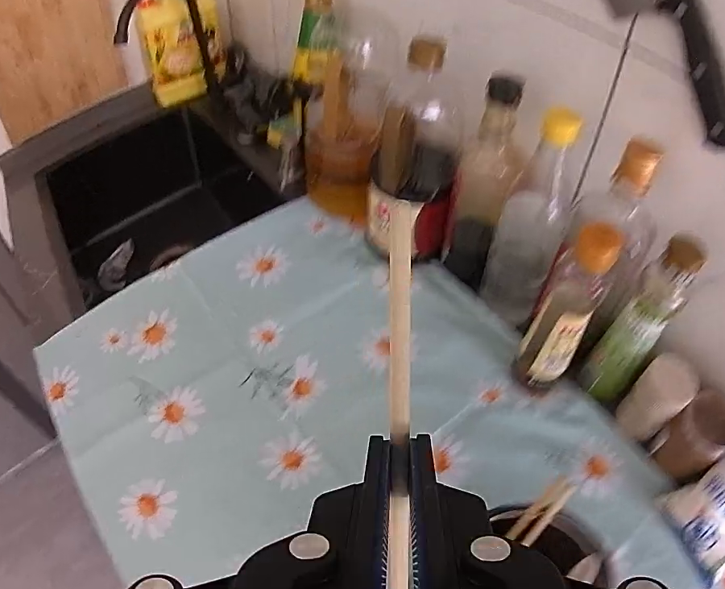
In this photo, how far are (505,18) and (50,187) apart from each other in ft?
2.604

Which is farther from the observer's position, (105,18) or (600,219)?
(105,18)

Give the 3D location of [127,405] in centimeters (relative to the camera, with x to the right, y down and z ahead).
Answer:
(-24.6, 11.1, 46.9)

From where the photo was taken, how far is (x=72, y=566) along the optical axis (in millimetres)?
1085

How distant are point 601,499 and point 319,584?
0.429 meters

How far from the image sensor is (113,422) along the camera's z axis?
17.95 inches

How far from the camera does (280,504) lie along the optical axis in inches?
16.06

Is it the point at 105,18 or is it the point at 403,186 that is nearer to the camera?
the point at 403,186

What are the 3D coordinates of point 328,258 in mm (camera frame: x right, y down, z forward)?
(-41, -43, 595)

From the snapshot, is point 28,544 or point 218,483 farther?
point 28,544

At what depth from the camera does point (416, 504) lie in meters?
0.090

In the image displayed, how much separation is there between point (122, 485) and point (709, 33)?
61.9 centimetres

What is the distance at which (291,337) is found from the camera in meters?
0.524

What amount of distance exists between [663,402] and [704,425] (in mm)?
50

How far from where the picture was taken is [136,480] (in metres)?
0.418

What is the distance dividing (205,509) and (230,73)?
0.742 meters

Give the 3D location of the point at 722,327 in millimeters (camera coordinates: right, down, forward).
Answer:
(322, 25, 363)

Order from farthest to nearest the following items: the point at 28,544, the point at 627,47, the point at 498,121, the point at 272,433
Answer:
the point at 28,544 → the point at 272,433 → the point at 498,121 → the point at 627,47

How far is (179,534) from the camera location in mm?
387

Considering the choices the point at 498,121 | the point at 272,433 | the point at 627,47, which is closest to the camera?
the point at 627,47

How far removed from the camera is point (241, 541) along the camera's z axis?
38.5 cm

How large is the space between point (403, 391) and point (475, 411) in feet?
1.231

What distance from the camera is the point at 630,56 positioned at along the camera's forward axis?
1.066 feet
